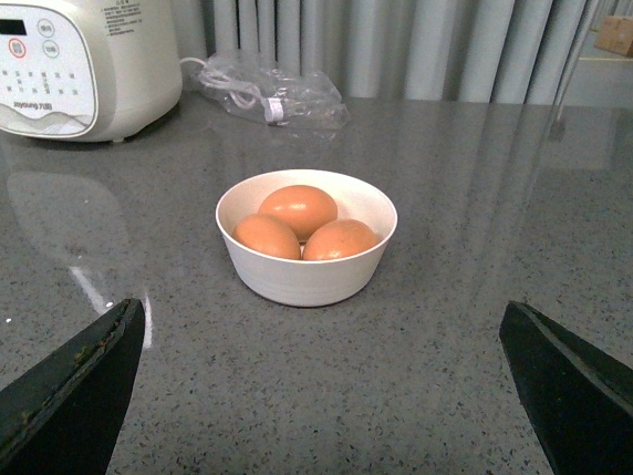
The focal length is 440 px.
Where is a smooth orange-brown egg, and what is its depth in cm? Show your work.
Position in the image: (343, 237)
Edges: (304, 246), (373, 232)
Size in pixels = sqrt((373 - 304)^2 + (246 - 232)^2) = 70 px
Real size ≈ 4.5 cm
Distance = focal length * real size / size in pixels = 440 * 4.5 / 70 = 28.3 cm
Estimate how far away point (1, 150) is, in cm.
49.2
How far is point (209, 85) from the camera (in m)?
0.65
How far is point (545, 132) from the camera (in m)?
0.56
